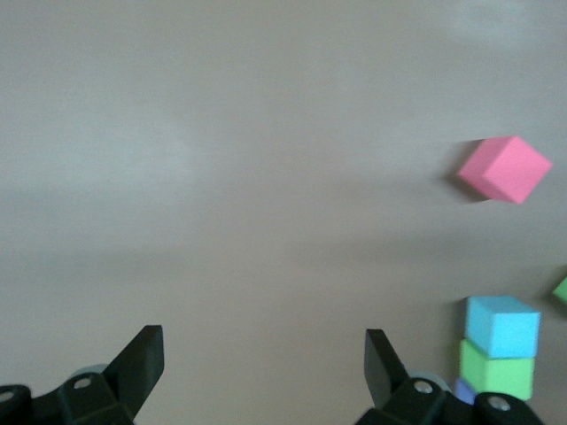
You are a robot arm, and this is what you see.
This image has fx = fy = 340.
How far does point 348,285 lie from the point of view of this shot (centimeters)? Tell me briefly.
Estimated at 48.5 cm.

Does point 58,170 lie beyond 19 cm of the camera? Answer yes or no.
yes

Can you tell how far point 257,393 is from the camera (centimeters)? Tell me briefly.
Somewhere near 50.5 cm.

I want to know how far point 362,177 is from the camera. Answer in centimeters. Tell me briefly.
46.4 cm from the camera.

Estimate the real-world distance between point 533,107 and point 362,177. Answer in centimeters. Tell me briefly.
I'd say 24.7 cm.

In this picture, how far from the camera is point 389,133 (centimeters)? Tell me briefly.
About 45.7 cm.

Kindly provide the distance between point 389,133 and point 257,393. Answer in centimeters. Tell me briefly.
About 41.7 cm apart.

What's the depth of point 533,107 in this frame (centimeters)? Tell me briefly.
Maybe 45.6 cm.

